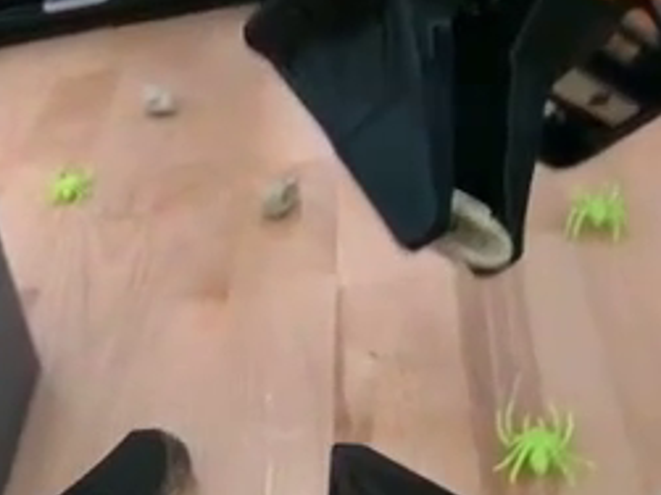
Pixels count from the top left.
Point (356,317) and point (204,98): how much farther off is the second one in mm? No need to be exact. Say it as you would aloud. One hundred sixty-two millimetres
I wonder if point (396,169) is further away from the camera than point (217,430). Write 1 for yes and 0 for no. 0
which is nearer, point (375,314) or point (156,130) Point (375,314)
please estimate depth for point (556,383)
Use mm. No need to be exact. Say it as you would aloud. Three hundred fourteen millimetres
What's the spatial distance between point (556,383) and point (375,314) in mm? No need to be exact. Say it as you would aloud. Seventy-four millimetres
